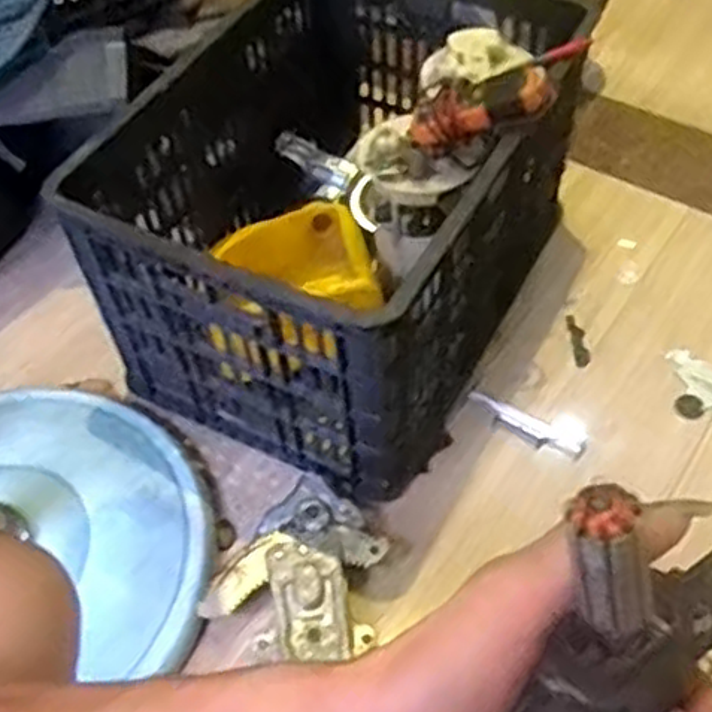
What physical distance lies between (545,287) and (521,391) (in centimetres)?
14.4

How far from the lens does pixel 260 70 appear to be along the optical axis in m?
0.998

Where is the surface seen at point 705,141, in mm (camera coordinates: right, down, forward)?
(439, -270, 1149)

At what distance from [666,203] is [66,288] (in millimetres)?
724

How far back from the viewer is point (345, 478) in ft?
2.935

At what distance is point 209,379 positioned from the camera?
0.889m

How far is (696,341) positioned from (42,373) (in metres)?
0.717

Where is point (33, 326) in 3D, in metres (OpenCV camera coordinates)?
(-0.366, -0.034, 1.056)

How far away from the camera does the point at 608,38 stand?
1.340m

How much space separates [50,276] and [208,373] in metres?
0.317

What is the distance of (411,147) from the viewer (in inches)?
33.35

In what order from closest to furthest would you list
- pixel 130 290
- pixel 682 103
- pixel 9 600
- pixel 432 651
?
pixel 432 651 < pixel 9 600 < pixel 130 290 < pixel 682 103

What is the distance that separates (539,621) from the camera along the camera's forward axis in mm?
277

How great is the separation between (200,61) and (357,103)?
0.281 metres

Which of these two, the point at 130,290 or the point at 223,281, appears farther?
the point at 130,290

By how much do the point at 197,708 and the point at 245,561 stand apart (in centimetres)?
54.0

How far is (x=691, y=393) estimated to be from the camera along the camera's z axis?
37.04 inches

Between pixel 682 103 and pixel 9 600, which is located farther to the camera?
pixel 682 103

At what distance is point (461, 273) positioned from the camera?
821mm

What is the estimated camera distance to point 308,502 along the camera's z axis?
2.802 ft

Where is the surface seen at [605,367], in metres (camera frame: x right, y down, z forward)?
(0.264, 0.013, 0.975)

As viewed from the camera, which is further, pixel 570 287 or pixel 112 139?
pixel 570 287

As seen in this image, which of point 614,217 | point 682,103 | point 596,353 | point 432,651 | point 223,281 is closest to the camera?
point 432,651
